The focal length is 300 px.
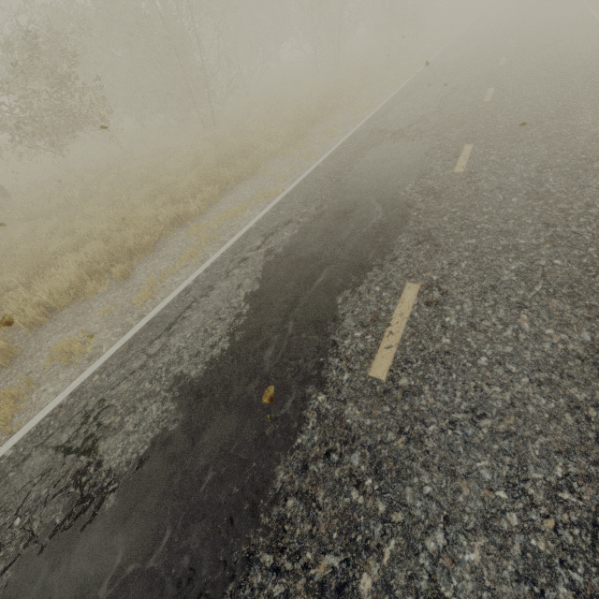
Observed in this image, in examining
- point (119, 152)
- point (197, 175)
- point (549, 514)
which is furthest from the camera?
point (119, 152)

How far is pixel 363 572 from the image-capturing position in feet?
6.61

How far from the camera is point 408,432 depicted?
2598mm

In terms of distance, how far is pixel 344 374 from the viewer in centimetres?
313

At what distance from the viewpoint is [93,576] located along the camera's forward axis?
2316 mm

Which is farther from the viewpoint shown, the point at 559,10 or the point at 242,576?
the point at 559,10

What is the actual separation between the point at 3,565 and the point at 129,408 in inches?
57.5

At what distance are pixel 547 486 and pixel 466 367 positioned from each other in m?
1.04

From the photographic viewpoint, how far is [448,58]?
603 inches

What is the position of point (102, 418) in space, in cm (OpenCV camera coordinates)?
(-226, 137, 344)

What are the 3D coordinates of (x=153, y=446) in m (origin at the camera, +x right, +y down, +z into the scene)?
(-1.47, 1.48, 3.02)

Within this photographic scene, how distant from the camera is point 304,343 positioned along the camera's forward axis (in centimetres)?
357

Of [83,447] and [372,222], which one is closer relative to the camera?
[83,447]

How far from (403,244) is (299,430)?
3139mm

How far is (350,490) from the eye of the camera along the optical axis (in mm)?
2367

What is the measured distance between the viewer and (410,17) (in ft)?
73.2

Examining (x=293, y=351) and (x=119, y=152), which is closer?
(x=293, y=351)

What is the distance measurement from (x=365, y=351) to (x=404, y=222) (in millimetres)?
2737

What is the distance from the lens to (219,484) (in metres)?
2.61

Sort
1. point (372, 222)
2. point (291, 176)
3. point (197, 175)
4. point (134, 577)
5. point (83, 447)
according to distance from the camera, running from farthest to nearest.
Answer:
point (197, 175) → point (291, 176) → point (372, 222) → point (83, 447) → point (134, 577)

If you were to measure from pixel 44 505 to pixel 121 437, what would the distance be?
2.59 feet

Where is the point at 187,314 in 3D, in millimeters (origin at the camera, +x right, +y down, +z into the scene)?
(-1694, 220, 4535)

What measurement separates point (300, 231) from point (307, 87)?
1614cm
